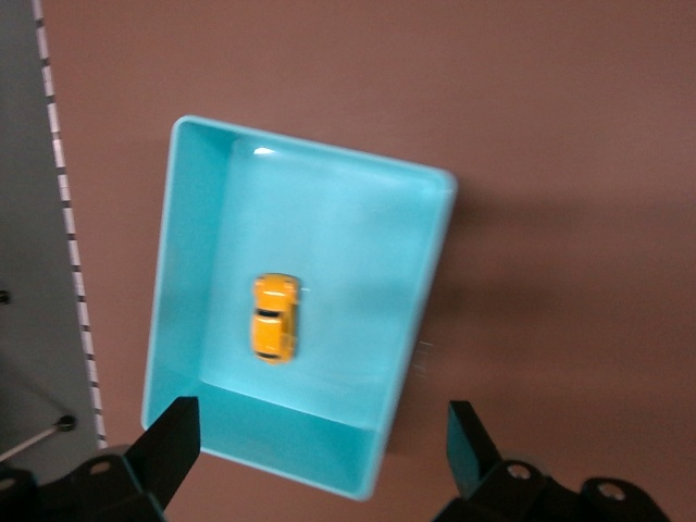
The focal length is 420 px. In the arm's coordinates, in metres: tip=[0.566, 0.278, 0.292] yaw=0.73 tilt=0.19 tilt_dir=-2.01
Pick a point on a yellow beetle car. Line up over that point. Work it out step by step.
Yellow beetle car: pixel (276, 290)
Going straight down, the gripper lands at: (391, 277)
Gap right in the picture: about -0.123 m
Gap up in the picture: about -0.012 m
Picture right, in the arm's axes = (cos(yaw), sin(yaw)) = (cos(0.73), sin(0.73)) = (0.745, 0.667)
Picture up, in the arm's axes = (-sin(yaw), cos(yaw)) = (-0.667, 0.745)
Move = gap right * picture right + gap up * picture up = -0.123 * (0.745, 0.667) + (-0.012) * (-0.667, 0.745) = (-0.084, -0.091) m
New position = tip + move = (0.566, 0.278) + (-0.084, -0.091) = (0.482, 0.187) m
Length of the move = sqrt((-0.084)^2 + (-0.091)^2) = 0.124 m
Lined up to begin with (within 0.02 m)? 0.124 >= 0.02, so no
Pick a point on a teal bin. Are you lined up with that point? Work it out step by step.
Teal bin: pixel (351, 222)
Going straight down, the gripper lands at: (391, 277)
Gap right in the picture: about -0.041 m
Gap up in the picture: about 0.059 m
Picture right, in the arm's axes = (cos(yaw), sin(yaw)) = (cos(0.73), sin(0.73)) = (0.745, 0.667)
Picture up, in the arm's axes = (-sin(yaw), cos(yaw)) = (-0.667, 0.745)
Move = gap right * picture right + gap up * picture up = -0.041 * (0.745, 0.667) + 0.059 * (-0.667, 0.745) = (-0.070, 0.017) m
New position = tip + move = (0.566, 0.278) + (-0.070, 0.017) = (0.496, 0.295) m
Length of the move = sqrt((-0.070)^2 + 0.017^2) = 0.072 m
Lined up (within 0.02 m)? 0.072 >= 0.02, so no
